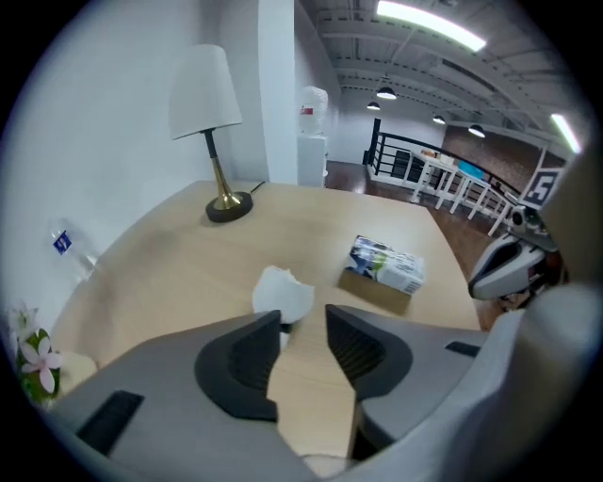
How far off is point (356, 313) from whoever took this picture?
8.2 cm

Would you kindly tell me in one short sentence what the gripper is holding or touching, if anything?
The gripper's fingers are open and don't appear to be holding anything.

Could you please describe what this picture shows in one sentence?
A two-fingered gripper reaches over a light wooden table with a lamp, a small printed box and a white object on it, with a large room with ceiling lights in the background.

What's the distance to the paper at (284, 294) from the camera position?
13.5 cm

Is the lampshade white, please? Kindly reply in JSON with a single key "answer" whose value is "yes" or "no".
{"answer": "yes"}

How far is point (321, 290) from me, looking through this camera?
19.9 cm

Is point (426, 186) nearer to the point the photo was taken from than point (186, 287)? Yes or no?
no

